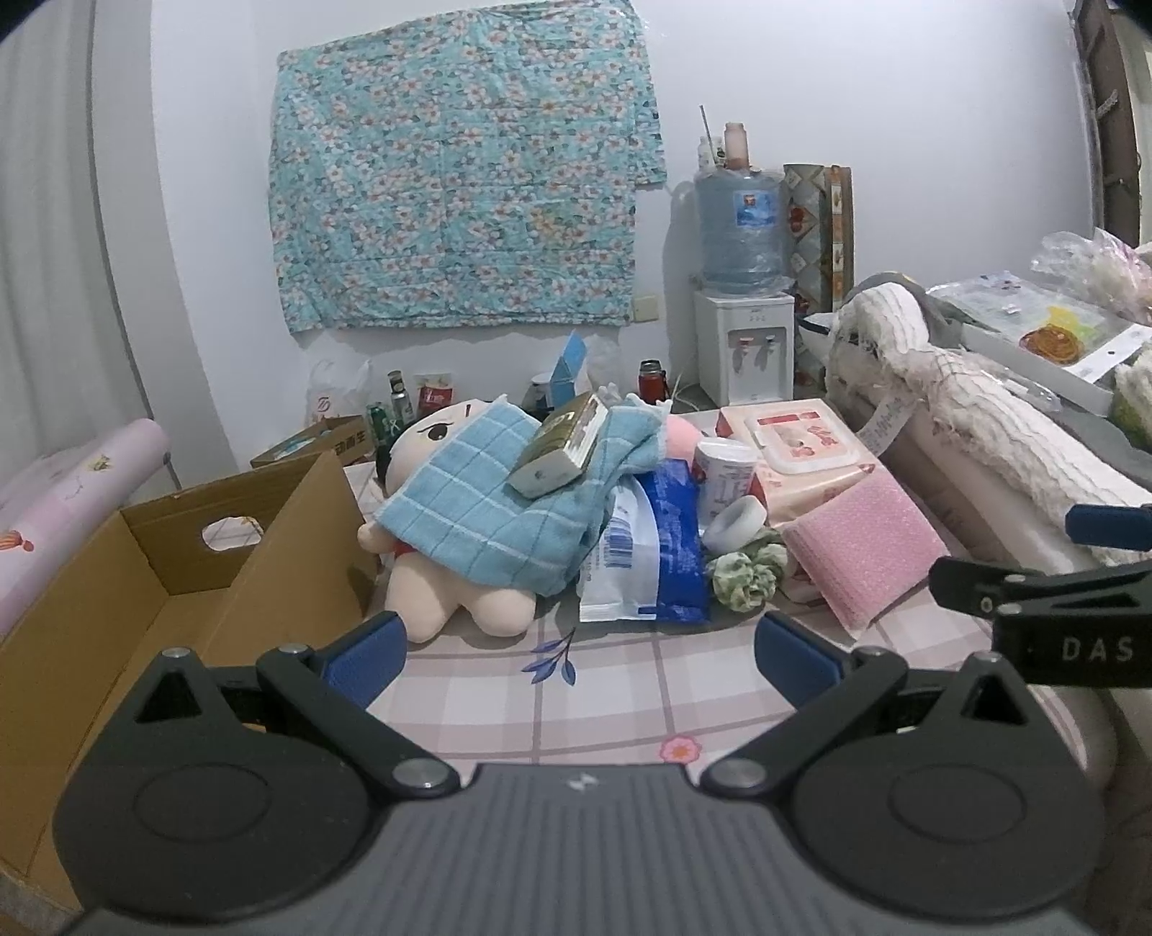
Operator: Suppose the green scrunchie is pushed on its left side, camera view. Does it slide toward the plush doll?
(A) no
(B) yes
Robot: A
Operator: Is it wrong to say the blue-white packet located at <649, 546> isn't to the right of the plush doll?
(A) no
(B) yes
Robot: B
